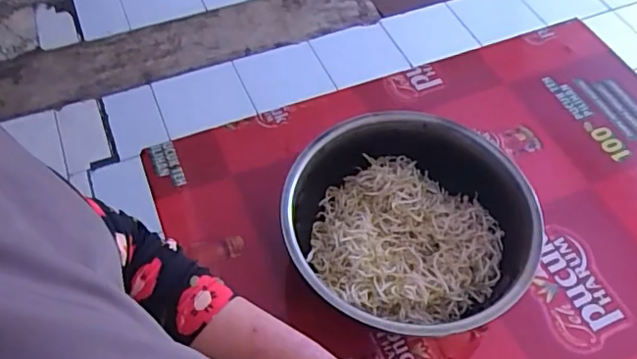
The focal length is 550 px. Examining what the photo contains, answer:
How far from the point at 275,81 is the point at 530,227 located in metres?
1.49

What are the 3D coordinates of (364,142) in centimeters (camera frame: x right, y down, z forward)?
(6.2, -5.0, 74.6)

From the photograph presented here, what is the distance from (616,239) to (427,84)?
0.36 m

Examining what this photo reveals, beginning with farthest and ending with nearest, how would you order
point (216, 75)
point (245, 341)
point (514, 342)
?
point (216, 75) > point (514, 342) > point (245, 341)

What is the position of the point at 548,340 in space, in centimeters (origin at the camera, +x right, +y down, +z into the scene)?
(27.9, 19.6, 67.0)

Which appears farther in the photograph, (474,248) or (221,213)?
(221,213)

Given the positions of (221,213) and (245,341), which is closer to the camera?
(245,341)

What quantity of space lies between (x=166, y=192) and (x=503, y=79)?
0.56 metres

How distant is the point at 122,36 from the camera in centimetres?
203.4

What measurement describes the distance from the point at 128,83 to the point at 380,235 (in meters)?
1.47

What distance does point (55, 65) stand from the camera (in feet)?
6.48

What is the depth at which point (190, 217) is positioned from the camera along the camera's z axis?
78.4cm

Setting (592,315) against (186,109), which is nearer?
(592,315)

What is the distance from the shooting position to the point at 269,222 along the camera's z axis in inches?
30.97

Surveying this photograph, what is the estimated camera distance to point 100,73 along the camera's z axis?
1934mm

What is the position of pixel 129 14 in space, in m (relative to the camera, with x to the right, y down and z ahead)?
(-0.777, -0.680, 2.269)

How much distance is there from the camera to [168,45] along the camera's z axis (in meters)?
1.99

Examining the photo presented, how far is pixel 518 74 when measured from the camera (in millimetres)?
924

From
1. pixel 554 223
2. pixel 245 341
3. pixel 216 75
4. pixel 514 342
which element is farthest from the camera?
pixel 216 75

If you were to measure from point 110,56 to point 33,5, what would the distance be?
0.43m

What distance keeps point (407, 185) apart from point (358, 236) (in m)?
0.10

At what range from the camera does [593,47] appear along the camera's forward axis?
3.098 ft

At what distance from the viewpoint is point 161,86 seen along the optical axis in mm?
1942
